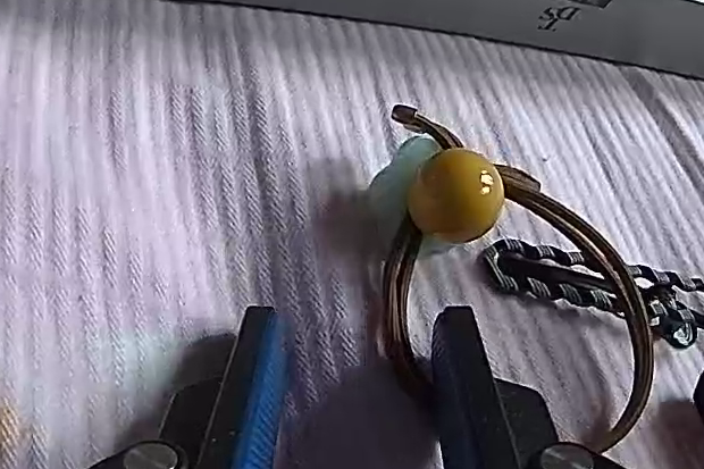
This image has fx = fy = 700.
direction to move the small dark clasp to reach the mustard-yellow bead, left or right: left
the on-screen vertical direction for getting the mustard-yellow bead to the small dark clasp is down
